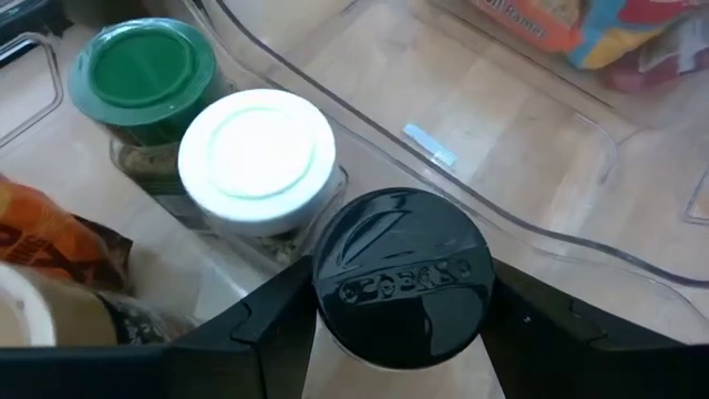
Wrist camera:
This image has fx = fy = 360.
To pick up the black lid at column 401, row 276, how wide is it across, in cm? The width of the black lid at column 401, row 276 is 4.2 cm.
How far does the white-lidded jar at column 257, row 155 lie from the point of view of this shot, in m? Looking through the camera, the white-lidded jar at column 257, row 155 is about 0.103 m away.
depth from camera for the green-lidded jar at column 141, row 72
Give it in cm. The range from the camera to the green-lidded jar at column 141, row 72 is 11.2 cm.
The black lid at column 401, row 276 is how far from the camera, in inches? Along the camera's viewing axis, the black lid at column 401, row 276 is 3.2 in out.
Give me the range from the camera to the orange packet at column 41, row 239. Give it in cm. The range from the camera to the orange packet at column 41, row 239 is 13.0 cm.
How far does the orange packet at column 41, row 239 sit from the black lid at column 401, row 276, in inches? The black lid at column 401, row 276 and the orange packet at column 41, row 239 sit about 5.3 in from each other.
